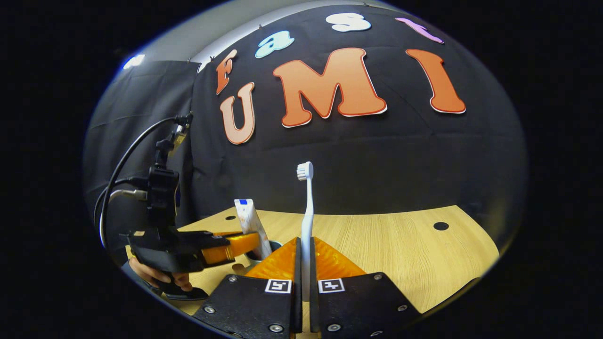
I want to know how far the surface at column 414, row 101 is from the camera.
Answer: 0.301 metres
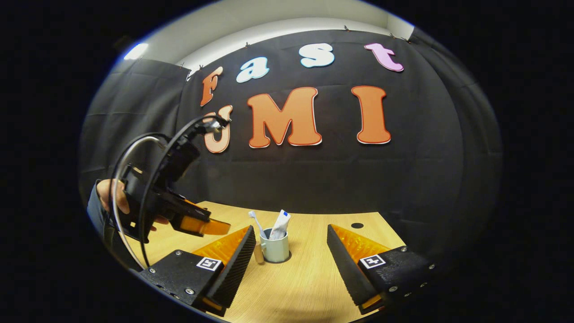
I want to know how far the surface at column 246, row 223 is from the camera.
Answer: 0.551 metres
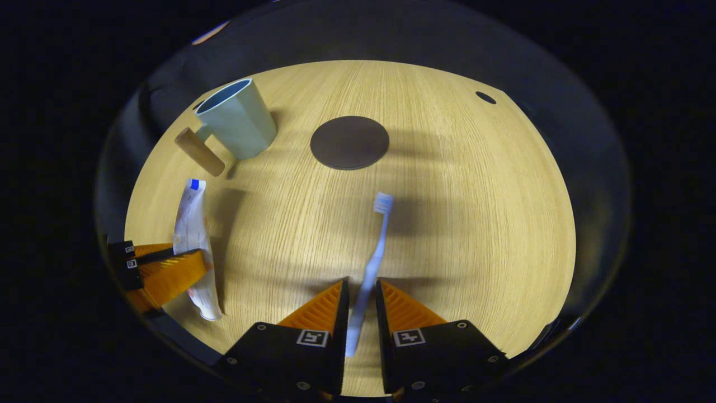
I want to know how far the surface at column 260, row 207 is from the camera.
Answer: 0.152 metres
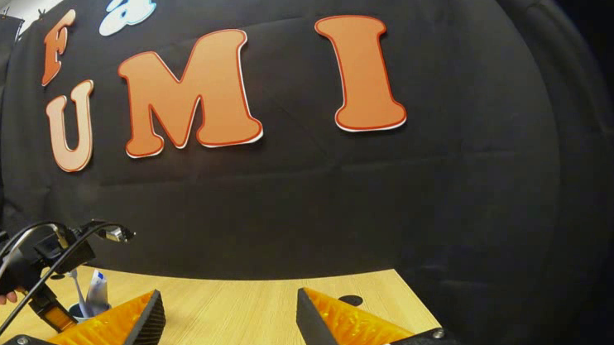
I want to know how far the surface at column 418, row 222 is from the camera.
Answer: 0.547 metres
